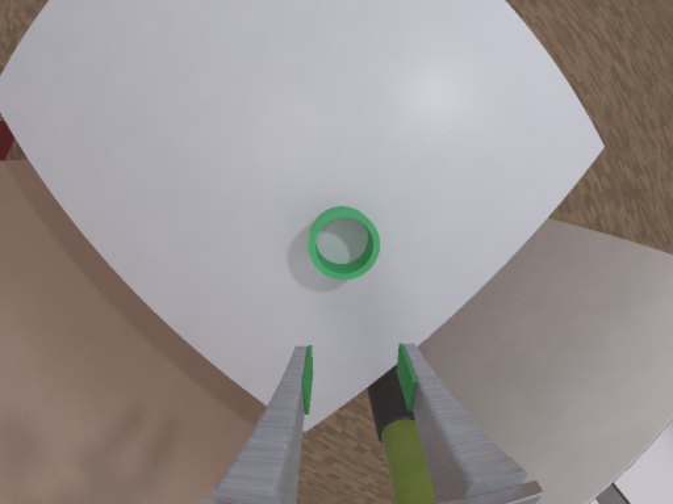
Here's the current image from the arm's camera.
### the surface at <607, 114> vs the surface at <30, 95>, which is further away
Use a full sentence.
When the surface at <607, 114> and the surface at <30, 95> are compared by camera distance, the farther is the surface at <607, 114>.

### Depth reading at the surface at <111, 475>? Use a full sentence.
From the lens, the surface at <111, 475> is about 34.0 cm away.

### Find the depth of the surface at <631, 184>. Use a full sentence.
The distance from the camera to the surface at <631, 184> is 123.2 cm.

### Tell me which of the surface at <423, 57> and the surface at <531, 412> sits nearer to the lens. Use a full sentence.
Comparing the surface at <423, 57> and the surface at <531, 412>, the smaller distance from the camera belongs to the surface at <423, 57>.

### What depth does the camera see the surface at <134, 45> at? Use a full sentence.
The picture puts the surface at <134, 45> at a depth of 37.1 cm.

